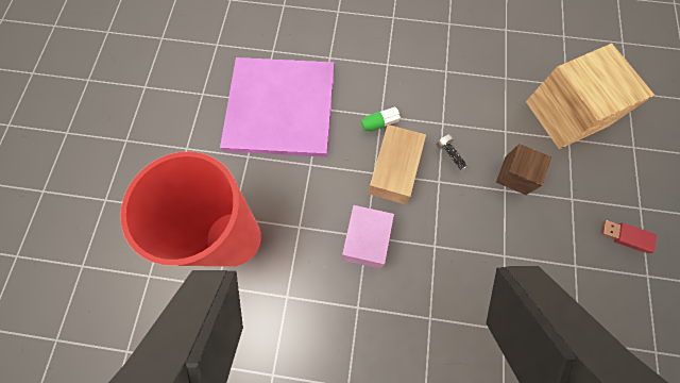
Report the depth value at the plug @ [380, 119]. Measure in mm.

319 mm

Report the depth value at the tile @ [278, 107]. Measure in mm.

330 mm

Report the depth value at the block @ [368, 236]. Measure in mm.

268 mm

Report the depth value at the cup @ [189, 214]. Measure in mm.

266 mm

